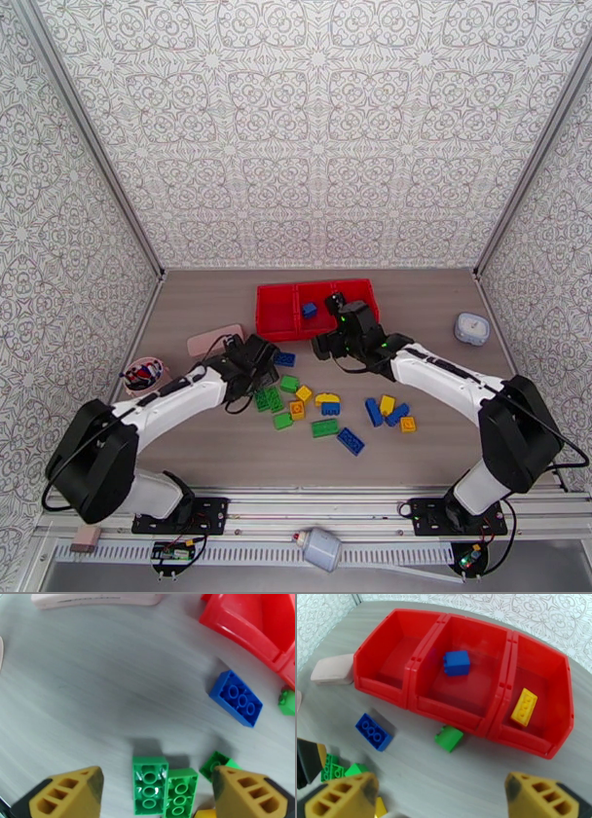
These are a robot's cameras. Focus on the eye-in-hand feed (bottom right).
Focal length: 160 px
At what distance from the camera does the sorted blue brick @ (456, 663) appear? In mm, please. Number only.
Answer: 248
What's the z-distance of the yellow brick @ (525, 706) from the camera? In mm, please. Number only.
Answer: 232
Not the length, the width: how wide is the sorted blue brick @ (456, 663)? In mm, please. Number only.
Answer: 45
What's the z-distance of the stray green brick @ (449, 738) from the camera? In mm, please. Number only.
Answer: 209
